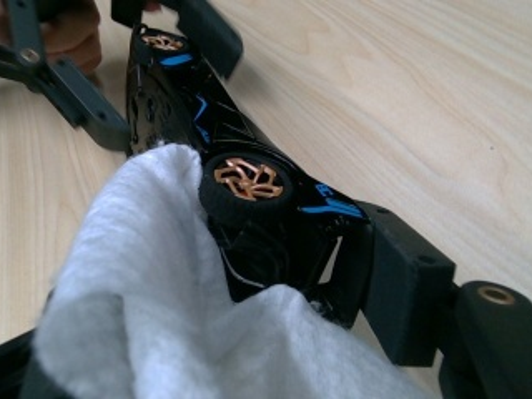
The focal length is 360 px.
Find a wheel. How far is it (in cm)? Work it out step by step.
Pixel: (246, 190)
Edge pixels: (200, 190), (291, 190)
Size in pixels = 291 - 200 = 91 px
True size ≈ 2.1 cm
Depth = focal length * true size / size in pixels = 360 * 2.1 / 91 = 8.3 cm
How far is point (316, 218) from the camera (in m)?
0.080
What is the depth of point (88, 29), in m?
0.204
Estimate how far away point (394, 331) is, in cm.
6.9
